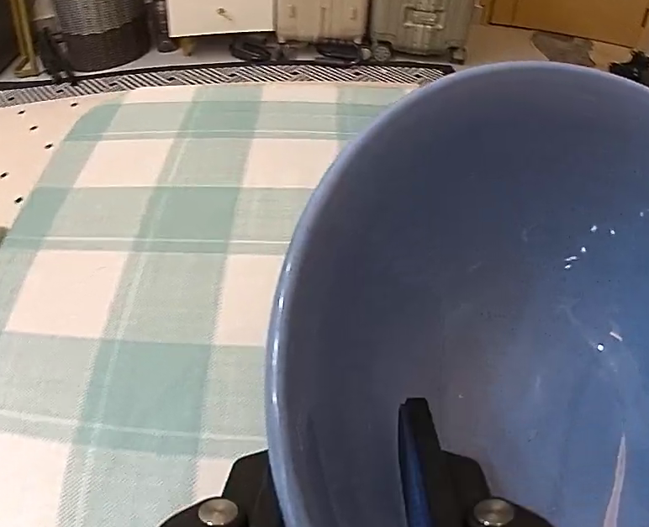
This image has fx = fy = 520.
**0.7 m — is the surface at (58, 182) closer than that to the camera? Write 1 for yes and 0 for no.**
1

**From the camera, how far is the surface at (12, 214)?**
about 1.35 m

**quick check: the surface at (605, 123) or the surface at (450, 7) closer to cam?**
the surface at (605, 123)

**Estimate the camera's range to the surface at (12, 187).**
about 1.46 m

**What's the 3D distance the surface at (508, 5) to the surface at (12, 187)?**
about 2.77 m

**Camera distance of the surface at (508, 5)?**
about 2.66 m

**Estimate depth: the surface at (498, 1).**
about 2.65 m

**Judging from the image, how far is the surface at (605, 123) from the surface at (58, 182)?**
about 0.55 m

